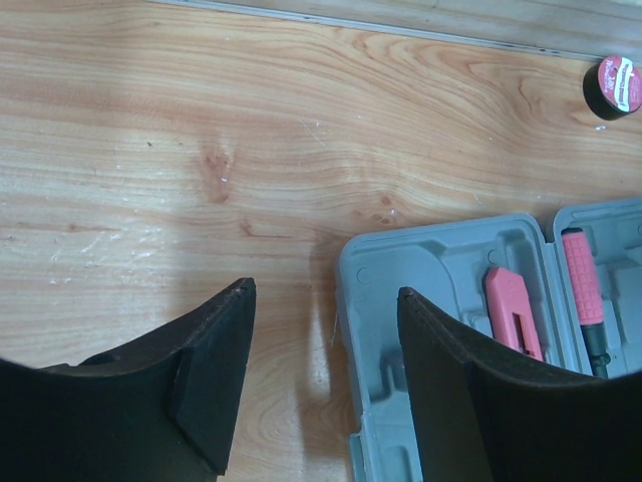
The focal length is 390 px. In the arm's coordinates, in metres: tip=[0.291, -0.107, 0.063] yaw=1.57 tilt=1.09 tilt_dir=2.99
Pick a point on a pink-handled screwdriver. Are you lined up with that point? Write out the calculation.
Pink-handled screwdriver: at (585, 280)
Where the gripper would land if lowered straight down: (297, 299)
Gap right in the picture: about 0.160 m
Gap up in the picture: about 0.015 m
Picture right, in the arm's axes = (cos(yaw), sin(yaw)) = (cos(1.57), sin(1.57)) = (0.001, 1.000)
Picture up, in the arm's axes = (-sin(yaw), cos(yaw)) = (-1.000, 0.001)
Move = gap right * picture right + gap up * picture up = 0.160 * (0.001, 1.000) + 0.015 * (-1.000, 0.001) = (-0.015, 0.160) m
New position = tip + move = (0.291, -0.107) + (-0.015, 0.160) = (0.276, 0.053) m
Distance to move = sqrt((-0.015)^2 + 0.160^2) = 0.161 m
Lined up (within 0.02 m)? 0.161 >= 0.02, so no
